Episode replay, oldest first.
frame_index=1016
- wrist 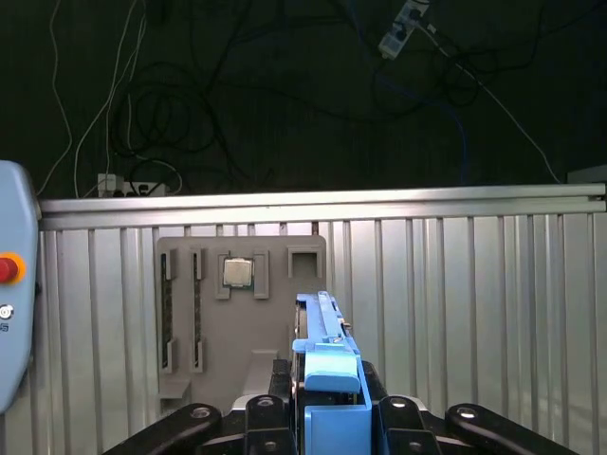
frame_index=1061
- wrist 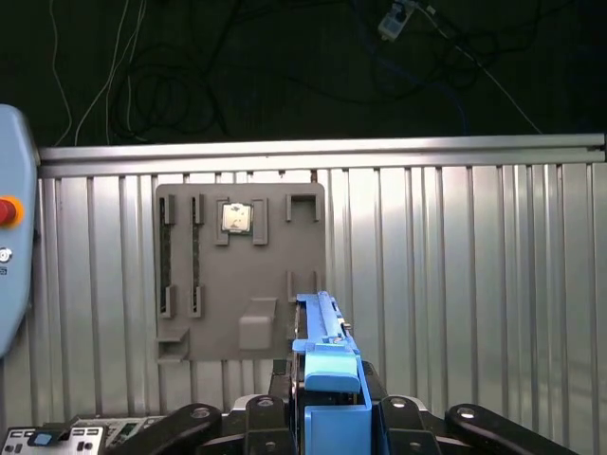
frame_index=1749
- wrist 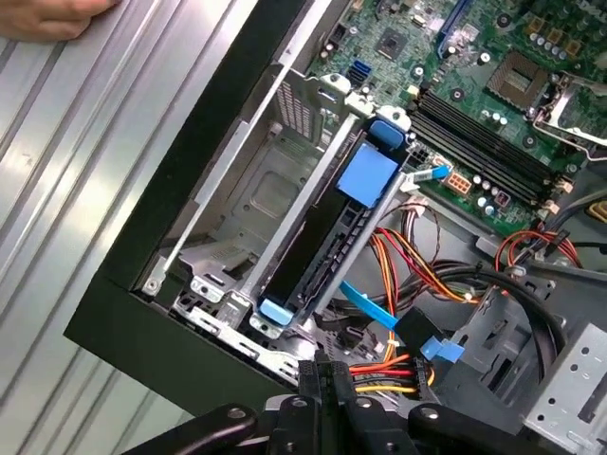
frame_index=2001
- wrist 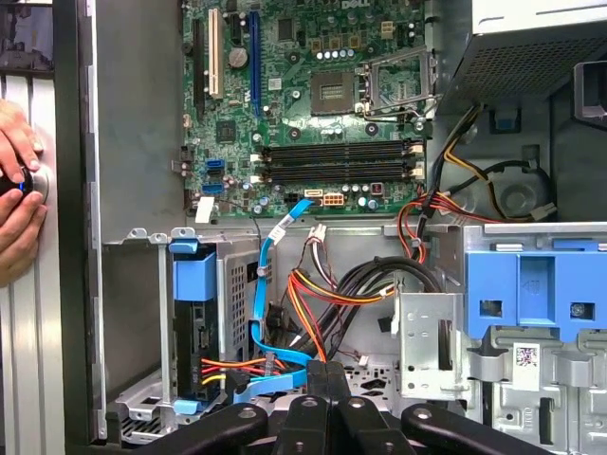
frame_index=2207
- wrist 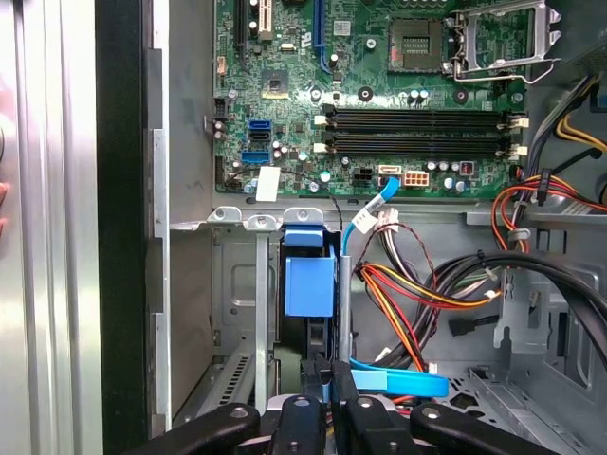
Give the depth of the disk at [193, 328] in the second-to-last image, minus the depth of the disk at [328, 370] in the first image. 12.6 cm
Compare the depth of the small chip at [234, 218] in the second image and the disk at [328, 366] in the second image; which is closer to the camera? the disk
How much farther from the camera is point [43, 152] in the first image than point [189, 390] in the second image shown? 81.7 cm
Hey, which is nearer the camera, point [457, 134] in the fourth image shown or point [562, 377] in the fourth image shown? point [562, 377] in the fourth image shown
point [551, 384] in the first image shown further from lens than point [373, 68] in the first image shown nope
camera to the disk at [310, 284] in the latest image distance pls around 16.6 cm
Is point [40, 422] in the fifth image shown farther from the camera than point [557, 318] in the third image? yep
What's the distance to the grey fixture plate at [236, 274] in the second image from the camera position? around 45.9 cm
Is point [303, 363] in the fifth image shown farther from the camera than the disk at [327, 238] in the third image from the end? nope
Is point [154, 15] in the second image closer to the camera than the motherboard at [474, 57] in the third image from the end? nope
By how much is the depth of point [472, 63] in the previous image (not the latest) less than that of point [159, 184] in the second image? 21.8 cm
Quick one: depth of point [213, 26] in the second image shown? around 128.6 cm
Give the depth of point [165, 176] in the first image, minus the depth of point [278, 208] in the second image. 83.1 cm
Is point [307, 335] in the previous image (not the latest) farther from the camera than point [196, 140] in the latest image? yep
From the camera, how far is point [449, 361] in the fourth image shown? around 21.0 cm
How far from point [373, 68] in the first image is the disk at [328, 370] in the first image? around 135.1 cm
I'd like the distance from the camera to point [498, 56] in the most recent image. around 29.2 cm
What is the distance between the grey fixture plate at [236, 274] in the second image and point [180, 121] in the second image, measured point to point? around 100.0 cm
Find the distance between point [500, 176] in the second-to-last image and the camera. around 34.4 cm
